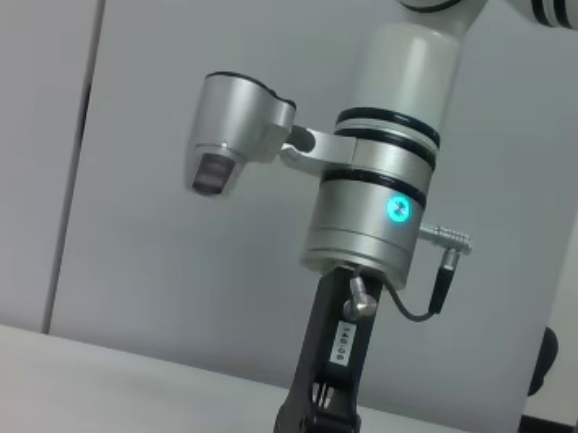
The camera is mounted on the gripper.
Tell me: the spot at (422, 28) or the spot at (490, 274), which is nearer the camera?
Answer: The spot at (422, 28).
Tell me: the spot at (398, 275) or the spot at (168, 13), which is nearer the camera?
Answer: The spot at (398, 275).
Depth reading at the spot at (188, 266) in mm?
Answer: 777 mm.
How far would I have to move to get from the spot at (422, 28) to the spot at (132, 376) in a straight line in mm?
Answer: 355 mm.
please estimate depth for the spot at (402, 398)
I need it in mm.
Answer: 789 mm.
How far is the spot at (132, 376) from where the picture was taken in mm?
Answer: 734 mm.
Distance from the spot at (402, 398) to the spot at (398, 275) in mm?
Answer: 326 mm.
